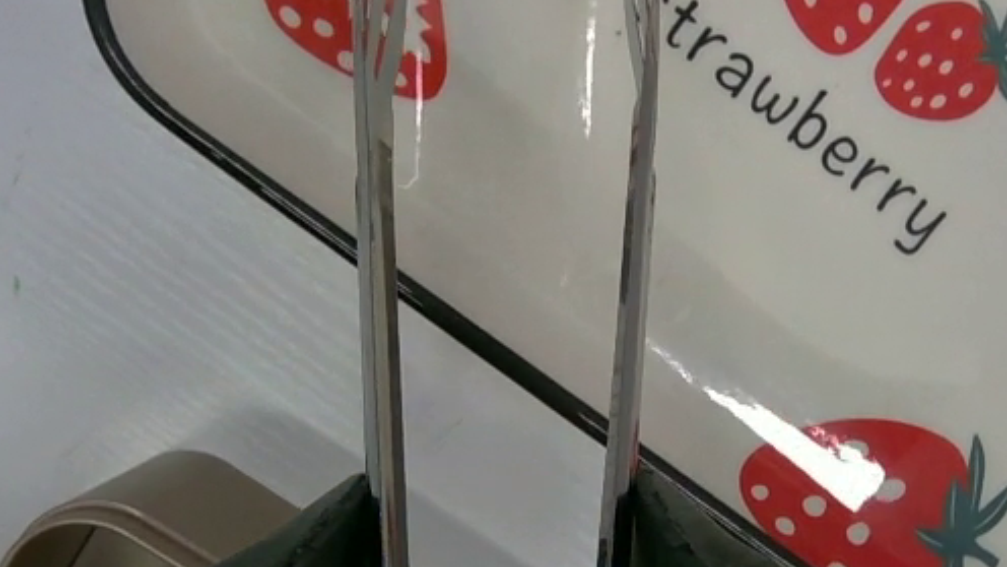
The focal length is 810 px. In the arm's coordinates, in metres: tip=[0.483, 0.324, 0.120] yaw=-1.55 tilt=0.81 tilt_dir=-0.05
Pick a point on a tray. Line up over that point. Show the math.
Tray: at (837, 318)
Where the gripper would land: (494, 431)
Offset right in the image: about 0.099 m
Offset up in the image: about 0.032 m
Image right, in the arm's axes = (cos(yaw), sin(yaw)) = (cos(-1.55), sin(-1.55)) = (0.021, -1.000)
Image up, in the arm's axes = (-sin(yaw), cos(yaw)) = (1.000, 0.021)
Move = offset right * image right + offset up * image up = 0.099 * (0.021, -1.000) + 0.032 * (1.000, 0.021) = (0.034, -0.098) m
Target = tip + move = (0.483, 0.324) + (0.034, -0.098) = (0.517, 0.226) m
Distance to move = sqrt(0.034^2 + (-0.098)^2) = 0.104 m
Lined up to begin with (within 0.02 m)? 0.104 >= 0.02, so no
